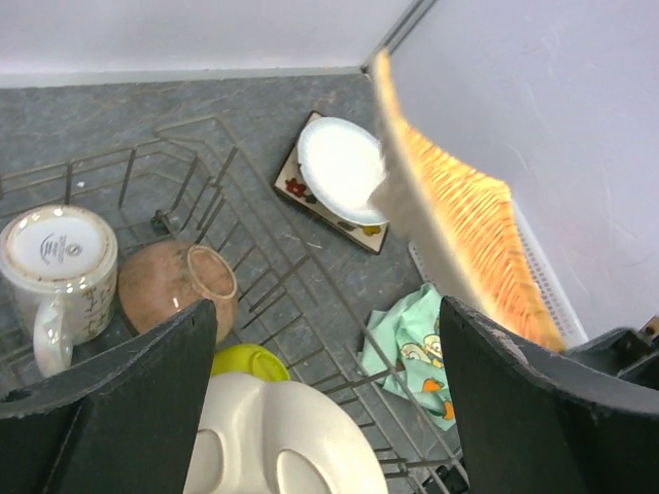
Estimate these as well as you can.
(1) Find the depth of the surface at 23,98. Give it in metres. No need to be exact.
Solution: The surface at 23,98 sits about 0.56 m away.
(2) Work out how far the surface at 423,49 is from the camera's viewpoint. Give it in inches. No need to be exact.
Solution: Roughly 36 in from the viewpoint.
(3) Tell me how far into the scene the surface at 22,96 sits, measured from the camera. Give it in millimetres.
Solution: Close to 556 mm.
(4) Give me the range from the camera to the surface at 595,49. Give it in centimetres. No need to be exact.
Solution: Estimated at 70 cm.
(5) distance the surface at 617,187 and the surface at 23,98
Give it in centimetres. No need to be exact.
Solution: Close to 88 cm.
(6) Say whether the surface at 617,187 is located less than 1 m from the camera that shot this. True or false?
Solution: true
